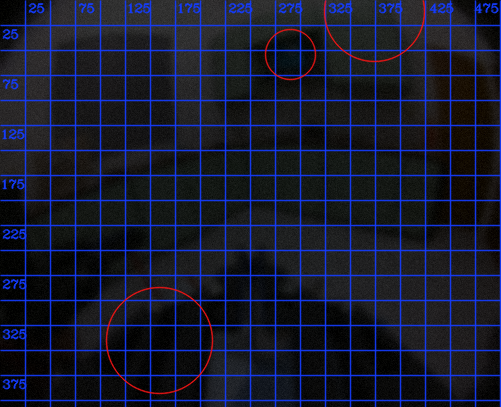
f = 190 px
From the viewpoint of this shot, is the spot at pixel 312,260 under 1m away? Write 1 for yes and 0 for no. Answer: 0
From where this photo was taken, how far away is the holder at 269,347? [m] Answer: About 0.29m
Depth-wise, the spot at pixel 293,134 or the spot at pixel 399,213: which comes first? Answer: The spot at pixel 399,213
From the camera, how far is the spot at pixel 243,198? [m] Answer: About 2.32m
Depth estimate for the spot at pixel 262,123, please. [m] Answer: About 2.54m
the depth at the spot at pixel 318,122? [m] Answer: About 2.04m
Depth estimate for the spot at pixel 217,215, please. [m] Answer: About 2.01m
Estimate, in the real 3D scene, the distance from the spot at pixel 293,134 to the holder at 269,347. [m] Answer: About 2.38m
